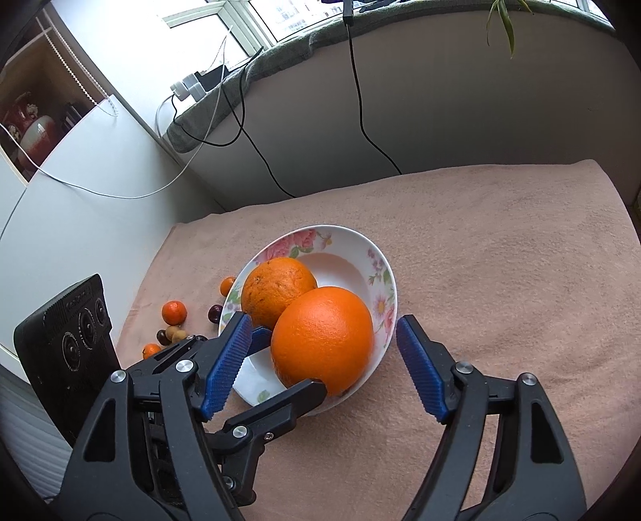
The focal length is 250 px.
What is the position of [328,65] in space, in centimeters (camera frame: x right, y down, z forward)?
(1.0, -27.1, 28.3)

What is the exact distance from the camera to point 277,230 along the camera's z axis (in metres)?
0.322

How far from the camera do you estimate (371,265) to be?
198 millimetres

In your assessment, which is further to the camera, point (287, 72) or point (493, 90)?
point (287, 72)

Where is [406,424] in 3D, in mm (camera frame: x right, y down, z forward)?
(59, 120, 135)

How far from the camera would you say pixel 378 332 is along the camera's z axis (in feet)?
0.536

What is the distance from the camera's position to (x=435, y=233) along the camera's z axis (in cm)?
21.2

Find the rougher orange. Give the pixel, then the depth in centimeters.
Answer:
(278,290), 18.2 centimeters

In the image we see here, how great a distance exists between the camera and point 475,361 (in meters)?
0.138

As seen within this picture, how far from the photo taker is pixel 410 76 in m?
0.264

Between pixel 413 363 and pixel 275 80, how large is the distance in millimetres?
408

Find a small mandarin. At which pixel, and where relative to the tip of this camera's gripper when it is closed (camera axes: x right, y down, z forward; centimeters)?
(174, 313), offset (-21.6, 5.1, 17.6)

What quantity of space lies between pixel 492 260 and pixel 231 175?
0.546 m

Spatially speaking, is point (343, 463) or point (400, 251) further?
point (400, 251)

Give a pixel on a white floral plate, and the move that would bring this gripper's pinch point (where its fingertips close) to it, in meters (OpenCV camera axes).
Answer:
(381,261), offset (0.045, -0.030, 0.060)

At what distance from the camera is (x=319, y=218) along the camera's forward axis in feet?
0.974

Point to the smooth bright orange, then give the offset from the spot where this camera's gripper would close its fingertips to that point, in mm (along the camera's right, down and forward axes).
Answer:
(322, 341), offset (-1, 10, -4)

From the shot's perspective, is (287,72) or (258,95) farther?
(258,95)

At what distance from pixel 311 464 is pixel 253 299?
145 millimetres

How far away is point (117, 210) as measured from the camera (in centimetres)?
40.3

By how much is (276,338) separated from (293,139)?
14.72 inches
